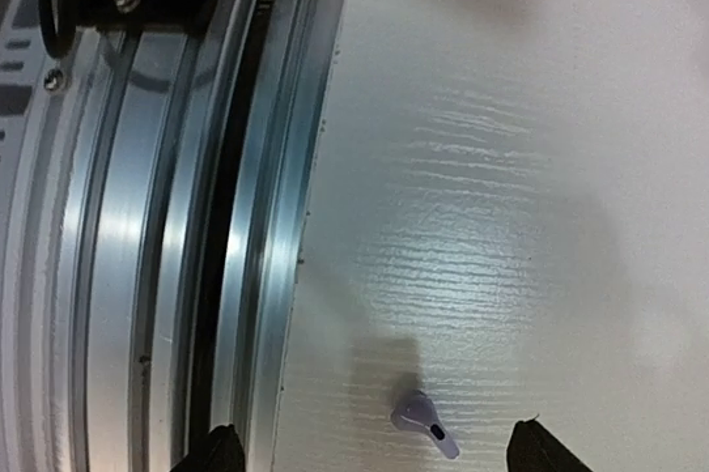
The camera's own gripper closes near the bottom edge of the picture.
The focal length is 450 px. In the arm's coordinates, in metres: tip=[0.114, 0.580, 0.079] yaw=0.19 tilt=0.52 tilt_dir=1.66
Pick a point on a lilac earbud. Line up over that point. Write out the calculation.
Lilac earbud: at (414, 416)
Spot straight below the gripper: (365, 379)
Gap right in the picture ≈ 0.017 m
Gap up in the picture ≈ -0.016 m
Picture right, in the arm's axes = (cos(yaw), sin(yaw)) = (cos(0.19), sin(0.19)) = (0.982, 0.189)
Picture up, in the arm's axes = (-sin(yaw), cos(yaw)) = (-0.189, 0.982)
Move = gap right × picture right + gap up × picture up = 0.017 × (0.982, 0.189) + (-0.016) × (-0.189, 0.982) = (0.020, -0.012) m
New position = tip + move = (0.114, 0.580) + (0.020, -0.012) = (0.134, 0.568) m
Length of the move = √(0.020² + (-0.012)²) = 0.023 m
Lined up before moving (within 0.02 m)? 0.023 ≥ 0.02, so no
